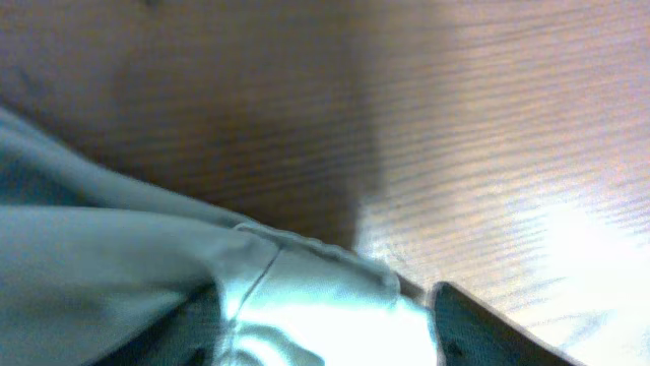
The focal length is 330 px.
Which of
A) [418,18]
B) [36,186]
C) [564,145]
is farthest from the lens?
[564,145]

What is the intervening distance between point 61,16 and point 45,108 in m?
0.03

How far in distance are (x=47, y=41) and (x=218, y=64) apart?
45 millimetres

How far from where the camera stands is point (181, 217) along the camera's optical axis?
0.10 meters

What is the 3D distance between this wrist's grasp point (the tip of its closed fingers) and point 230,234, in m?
0.04

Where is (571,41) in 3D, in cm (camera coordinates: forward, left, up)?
(13.4, -10.0, 5.9)

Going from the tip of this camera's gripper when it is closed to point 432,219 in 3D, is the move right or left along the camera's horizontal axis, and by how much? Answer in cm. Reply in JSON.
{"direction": "right", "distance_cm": 4.4}

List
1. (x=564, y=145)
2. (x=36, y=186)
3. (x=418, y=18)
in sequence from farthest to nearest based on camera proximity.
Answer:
1. (x=564, y=145)
2. (x=418, y=18)
3. (x=36, y=186)

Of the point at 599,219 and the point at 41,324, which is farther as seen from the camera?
the point at 599,219

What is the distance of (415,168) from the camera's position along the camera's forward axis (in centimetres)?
12.8

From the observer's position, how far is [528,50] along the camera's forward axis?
0.426 ft

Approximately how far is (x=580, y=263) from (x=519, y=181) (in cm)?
6.5

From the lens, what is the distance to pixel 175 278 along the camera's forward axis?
9.9 cm

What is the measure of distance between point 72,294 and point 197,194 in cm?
4.4

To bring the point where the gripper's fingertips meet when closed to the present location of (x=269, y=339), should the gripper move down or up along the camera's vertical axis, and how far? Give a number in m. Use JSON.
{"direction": "down", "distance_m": 0.021}

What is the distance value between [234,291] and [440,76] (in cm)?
10.5

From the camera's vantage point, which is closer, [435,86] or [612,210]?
[435,86]

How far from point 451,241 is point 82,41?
14.6 centimetres

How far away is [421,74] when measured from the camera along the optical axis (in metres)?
0.12

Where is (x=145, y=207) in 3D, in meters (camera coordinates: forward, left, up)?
(0.097, 0.053, -0.007)

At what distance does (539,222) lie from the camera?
152 millimetres

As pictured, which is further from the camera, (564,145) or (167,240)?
(564,145)

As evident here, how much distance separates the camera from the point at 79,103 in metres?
0.09

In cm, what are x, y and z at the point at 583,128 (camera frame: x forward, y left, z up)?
(14.6, -11.5, 2.5)

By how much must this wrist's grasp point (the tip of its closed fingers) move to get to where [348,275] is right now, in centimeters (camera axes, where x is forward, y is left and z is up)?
(2.5, -0.9, 0.0)

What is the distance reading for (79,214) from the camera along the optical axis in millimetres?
90

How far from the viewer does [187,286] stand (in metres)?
0.10
